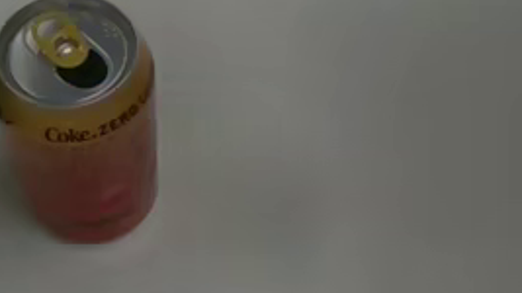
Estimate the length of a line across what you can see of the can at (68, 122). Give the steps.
Physical size: about 6.2 cm
Opposite edges: (7, 145), (155, 92)
Apparent size = sqrt((155 - 7)^2 + (145 - 92)^2) = 157 px
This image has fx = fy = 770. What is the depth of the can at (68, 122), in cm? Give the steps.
Distance from the camera = focal length * physical size / apparent size = 770 * 6.2 / 157 = 30.4 cm
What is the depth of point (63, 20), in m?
0.300
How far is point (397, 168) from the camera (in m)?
0.428
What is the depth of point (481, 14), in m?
0.492
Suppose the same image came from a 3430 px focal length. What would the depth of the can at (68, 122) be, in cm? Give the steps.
Distance from the camera = focal length * physical size / apparent size = 3430 * 6.2 / 157 = 135.5 cm
